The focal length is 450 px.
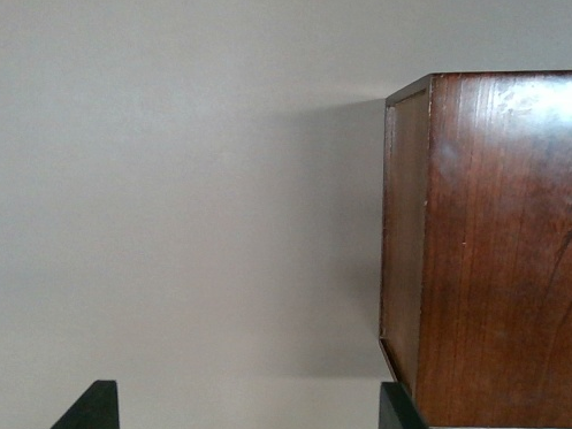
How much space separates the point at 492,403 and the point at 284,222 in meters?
0.33

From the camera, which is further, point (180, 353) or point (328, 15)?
point (180, 353)

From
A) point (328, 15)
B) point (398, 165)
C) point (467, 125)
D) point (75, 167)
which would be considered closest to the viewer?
point (467, 125)

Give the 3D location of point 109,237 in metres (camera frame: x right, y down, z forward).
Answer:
(-0.255, 0.034, 0.638)

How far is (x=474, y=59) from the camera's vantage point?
23.20 inches

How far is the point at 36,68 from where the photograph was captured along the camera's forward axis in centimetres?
60.7

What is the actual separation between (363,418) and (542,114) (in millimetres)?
494

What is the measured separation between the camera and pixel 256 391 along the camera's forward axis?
666 mm

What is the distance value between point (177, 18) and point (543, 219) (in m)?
0.49

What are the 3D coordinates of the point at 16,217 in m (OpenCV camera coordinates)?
(-0.392, 0.005, 0.637)

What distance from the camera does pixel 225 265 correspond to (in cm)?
63.9

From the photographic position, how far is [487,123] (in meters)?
0.40

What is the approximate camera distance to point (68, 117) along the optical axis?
24.24 inches

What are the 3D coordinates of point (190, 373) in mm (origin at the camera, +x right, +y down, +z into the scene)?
(-146, 242, 664)

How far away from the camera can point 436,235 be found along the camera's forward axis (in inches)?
16.22

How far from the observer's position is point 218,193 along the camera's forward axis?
0.62 metres

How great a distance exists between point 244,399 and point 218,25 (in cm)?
53.7

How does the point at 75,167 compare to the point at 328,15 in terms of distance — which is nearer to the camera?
the point at 328,15

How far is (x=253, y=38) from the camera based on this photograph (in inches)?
23.38

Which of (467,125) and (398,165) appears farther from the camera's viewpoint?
(398,165)

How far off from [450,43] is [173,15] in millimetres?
362

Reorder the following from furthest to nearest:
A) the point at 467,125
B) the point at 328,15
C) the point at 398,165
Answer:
1. the point at 328,15
2. the point at 398,165
3. the point at 467,125

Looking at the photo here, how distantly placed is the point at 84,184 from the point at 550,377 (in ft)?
2.01
